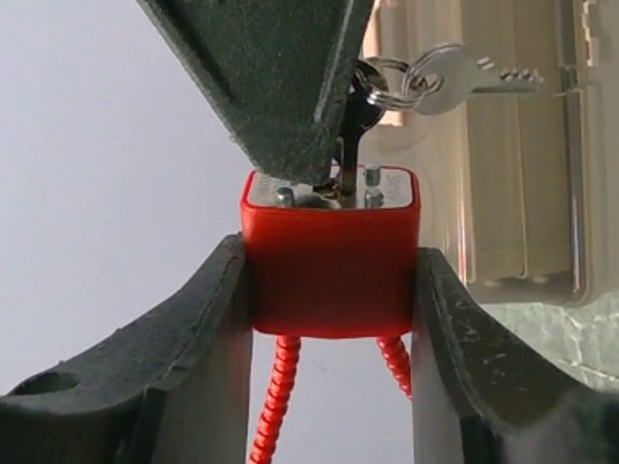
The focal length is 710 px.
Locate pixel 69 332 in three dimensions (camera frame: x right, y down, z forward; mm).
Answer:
(-225, 93, 696)

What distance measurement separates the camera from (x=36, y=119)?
67.7 cm

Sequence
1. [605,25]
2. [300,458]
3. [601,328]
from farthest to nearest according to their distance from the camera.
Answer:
[300,458] → [601,328] → [605,25]

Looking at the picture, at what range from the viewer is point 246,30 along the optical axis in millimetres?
109

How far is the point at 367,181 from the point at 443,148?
15.27 inches

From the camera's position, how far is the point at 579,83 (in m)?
0.499

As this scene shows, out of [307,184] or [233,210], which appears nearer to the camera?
[307,184]

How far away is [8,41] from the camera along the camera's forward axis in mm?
666

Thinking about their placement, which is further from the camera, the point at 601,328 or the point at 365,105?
the point at 601,328

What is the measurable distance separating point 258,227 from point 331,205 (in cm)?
1.4

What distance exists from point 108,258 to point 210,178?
125 millimetres

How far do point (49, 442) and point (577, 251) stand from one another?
0.508 meters

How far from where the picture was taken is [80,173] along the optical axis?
0.692m

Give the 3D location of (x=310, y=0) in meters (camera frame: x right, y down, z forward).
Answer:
(0.000, -0.035, 0.106)

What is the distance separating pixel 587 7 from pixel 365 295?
0.443 meters

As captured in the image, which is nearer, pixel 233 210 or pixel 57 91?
pixel 57 91

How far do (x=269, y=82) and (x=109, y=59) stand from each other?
2.052 ft

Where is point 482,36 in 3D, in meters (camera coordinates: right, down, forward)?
(0.128, -0.144, 0.498)

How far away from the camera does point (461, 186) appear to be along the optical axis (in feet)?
1.622

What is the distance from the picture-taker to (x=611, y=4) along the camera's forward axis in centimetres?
50.7

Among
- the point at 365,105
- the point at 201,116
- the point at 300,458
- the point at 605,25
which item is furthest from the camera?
the point at 300,458

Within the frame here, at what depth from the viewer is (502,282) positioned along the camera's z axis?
505 mm

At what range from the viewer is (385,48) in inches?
22.91
